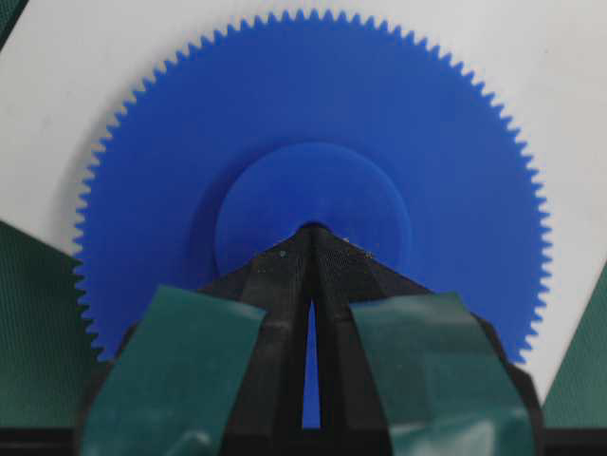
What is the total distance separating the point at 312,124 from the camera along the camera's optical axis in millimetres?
183

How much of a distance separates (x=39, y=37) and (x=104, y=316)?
94 mm

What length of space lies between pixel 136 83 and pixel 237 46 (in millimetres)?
36

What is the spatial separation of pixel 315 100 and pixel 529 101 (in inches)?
2.84

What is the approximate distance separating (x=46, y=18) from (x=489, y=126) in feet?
0.481

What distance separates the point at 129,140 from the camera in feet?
0.601

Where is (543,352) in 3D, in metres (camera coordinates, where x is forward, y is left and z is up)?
(0.187, -0.078, -0.040)

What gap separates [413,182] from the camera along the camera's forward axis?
0.182 meters

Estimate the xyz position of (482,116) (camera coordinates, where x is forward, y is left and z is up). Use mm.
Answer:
(185, -58, 33)

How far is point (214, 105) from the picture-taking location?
18.4 cm

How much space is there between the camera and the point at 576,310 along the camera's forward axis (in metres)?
0.188

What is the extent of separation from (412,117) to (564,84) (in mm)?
58

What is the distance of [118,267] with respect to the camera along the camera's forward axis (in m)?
0.180

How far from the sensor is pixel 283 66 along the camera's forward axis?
0.186 metres

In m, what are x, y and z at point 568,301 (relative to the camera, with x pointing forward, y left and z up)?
(0.188, -0.086, -0.024)

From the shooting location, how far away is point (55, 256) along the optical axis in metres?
0.189

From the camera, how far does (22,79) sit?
0.196 meters

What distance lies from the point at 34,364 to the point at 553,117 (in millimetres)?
183
